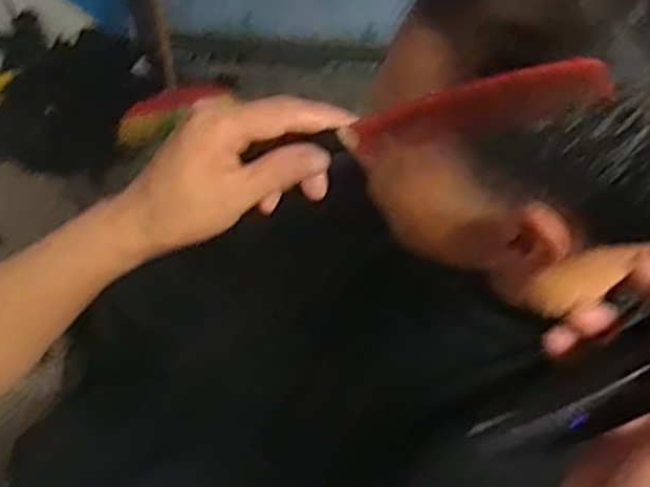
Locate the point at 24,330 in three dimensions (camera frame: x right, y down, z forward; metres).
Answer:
(-0.167, 0.048, 0.348)

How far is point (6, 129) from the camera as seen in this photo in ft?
5.661

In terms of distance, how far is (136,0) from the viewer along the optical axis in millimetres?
1648

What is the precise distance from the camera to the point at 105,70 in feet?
5.836

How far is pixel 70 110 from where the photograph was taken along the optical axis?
180.4cm

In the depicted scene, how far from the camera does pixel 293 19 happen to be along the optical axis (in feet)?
5.616

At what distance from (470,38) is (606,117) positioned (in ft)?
0.271

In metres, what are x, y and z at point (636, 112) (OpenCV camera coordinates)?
(0.134, -0.058, 0.316)

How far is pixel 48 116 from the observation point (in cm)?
177.3

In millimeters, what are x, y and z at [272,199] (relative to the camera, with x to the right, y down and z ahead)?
(-31, -24, 365)

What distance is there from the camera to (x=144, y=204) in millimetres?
332

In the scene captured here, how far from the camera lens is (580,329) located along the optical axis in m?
0.328

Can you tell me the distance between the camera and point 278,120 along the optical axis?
33.1 centimetres
